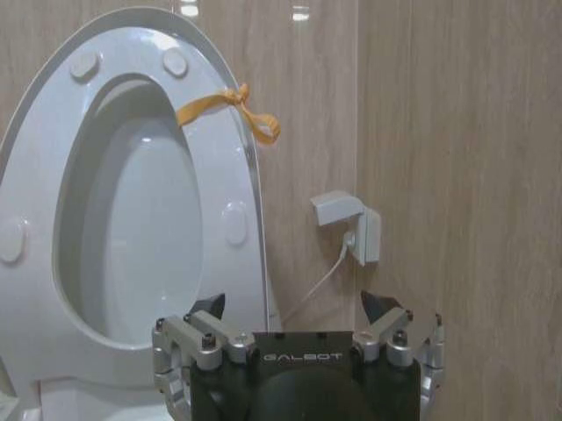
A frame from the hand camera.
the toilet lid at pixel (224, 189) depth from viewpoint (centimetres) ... 37.3
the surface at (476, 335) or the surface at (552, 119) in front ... surface at (552, 119)
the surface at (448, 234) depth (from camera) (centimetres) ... 42.9
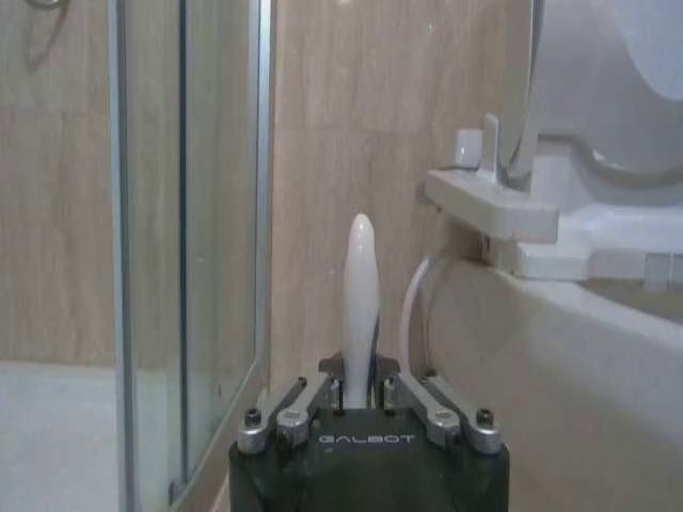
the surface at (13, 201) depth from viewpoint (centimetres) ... 68.4
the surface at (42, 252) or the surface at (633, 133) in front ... surface at (633, 133)
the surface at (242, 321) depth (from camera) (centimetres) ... 65.2
